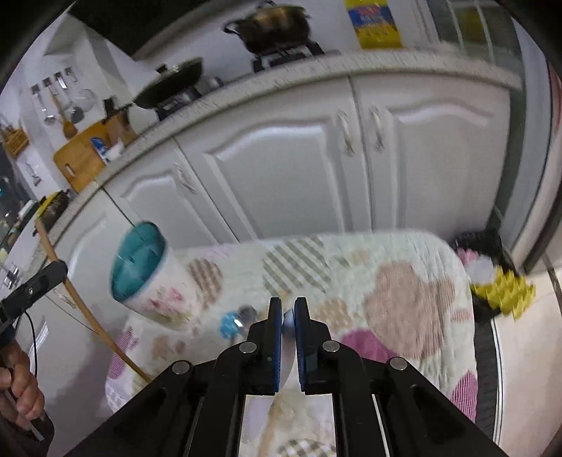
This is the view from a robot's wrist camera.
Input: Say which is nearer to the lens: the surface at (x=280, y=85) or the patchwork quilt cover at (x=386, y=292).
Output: The patchwork quilt cover at (x=386, y=292)
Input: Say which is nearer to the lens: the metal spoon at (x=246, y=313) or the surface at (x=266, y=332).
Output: The surface at (x=266, y=332)
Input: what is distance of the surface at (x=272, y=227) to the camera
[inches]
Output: About 26.7 inches
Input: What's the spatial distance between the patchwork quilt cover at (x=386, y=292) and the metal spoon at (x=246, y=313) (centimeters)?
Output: About 18.3 centimeters
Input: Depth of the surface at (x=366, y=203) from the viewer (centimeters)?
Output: About 55.1 centimeters
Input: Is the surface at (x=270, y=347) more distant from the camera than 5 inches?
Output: No
